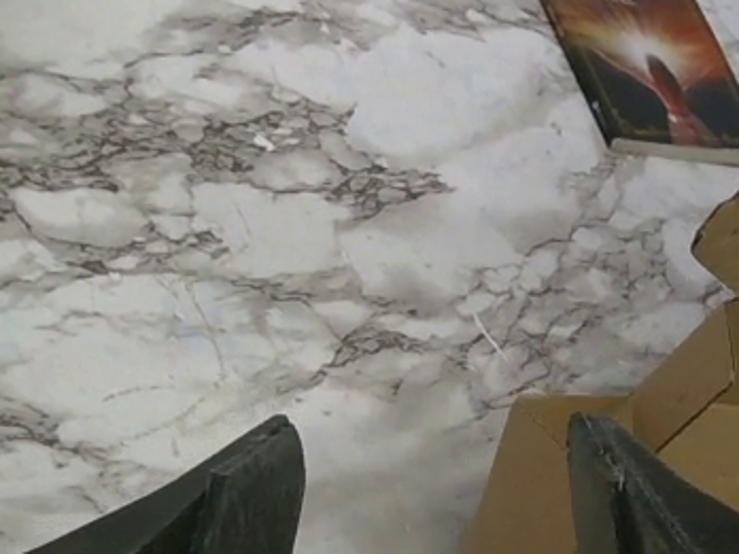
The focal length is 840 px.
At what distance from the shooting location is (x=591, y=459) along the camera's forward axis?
0.399 feet

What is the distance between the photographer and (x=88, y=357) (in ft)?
0.866

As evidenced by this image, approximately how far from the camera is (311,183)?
34.5 centimetres

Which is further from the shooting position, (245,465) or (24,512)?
(24,512)

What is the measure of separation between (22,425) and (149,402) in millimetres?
36

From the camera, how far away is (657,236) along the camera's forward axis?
1.486 feet

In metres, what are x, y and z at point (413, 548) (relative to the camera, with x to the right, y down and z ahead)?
(0.015, 0.093, 0.281)

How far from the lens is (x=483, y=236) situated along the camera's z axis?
15.00 inches

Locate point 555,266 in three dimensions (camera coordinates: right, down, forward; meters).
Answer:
(0.090, -0.005, 0.396)

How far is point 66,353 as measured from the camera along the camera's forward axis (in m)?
0.262

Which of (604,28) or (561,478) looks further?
(604,28)

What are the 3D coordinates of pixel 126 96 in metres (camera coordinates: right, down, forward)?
(-0.088, -0.066, 0.323)

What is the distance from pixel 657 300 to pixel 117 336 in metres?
0.274

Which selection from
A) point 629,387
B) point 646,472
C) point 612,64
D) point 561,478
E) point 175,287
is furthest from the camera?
point 612,64

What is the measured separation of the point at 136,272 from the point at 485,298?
147mm

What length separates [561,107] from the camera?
46.9 cm

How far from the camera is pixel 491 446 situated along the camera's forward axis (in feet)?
1.049

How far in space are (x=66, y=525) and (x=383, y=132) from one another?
219 millimetres

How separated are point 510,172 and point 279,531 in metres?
0.312

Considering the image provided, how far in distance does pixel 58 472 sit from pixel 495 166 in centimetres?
25.1

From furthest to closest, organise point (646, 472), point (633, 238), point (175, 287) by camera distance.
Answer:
1. point (633, 238)
2. point (175, 287)
3. point (646, 472)

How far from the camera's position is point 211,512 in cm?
10.0

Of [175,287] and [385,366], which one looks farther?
[385,366]
